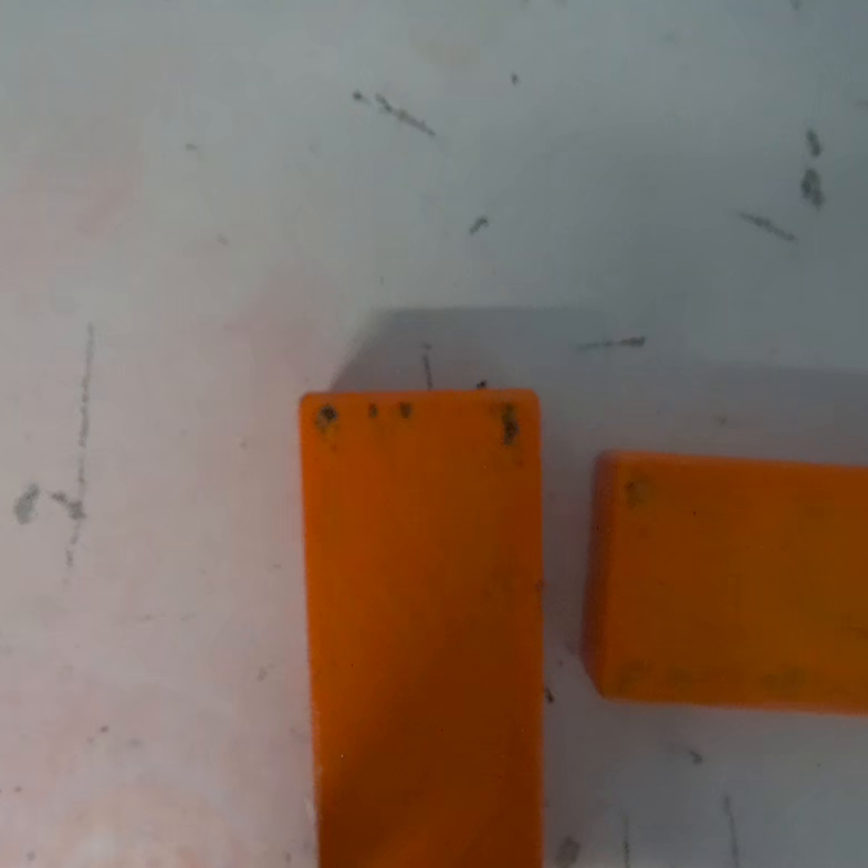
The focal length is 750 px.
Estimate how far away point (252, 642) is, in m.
0.106
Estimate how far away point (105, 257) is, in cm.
10.0
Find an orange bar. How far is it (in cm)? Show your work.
Location: (426, 462)
Opposite edges: (315, 762), (540, 758)
Apparent size = sqrt((540 - 315)^2 + (762 - 758)^2) = 225 px
True size ≈ 2.7 cm
Distance = focal length * true size / apparent size = 750 * 2.7 / 225 = 9.0 cm
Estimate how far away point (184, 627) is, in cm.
10.5
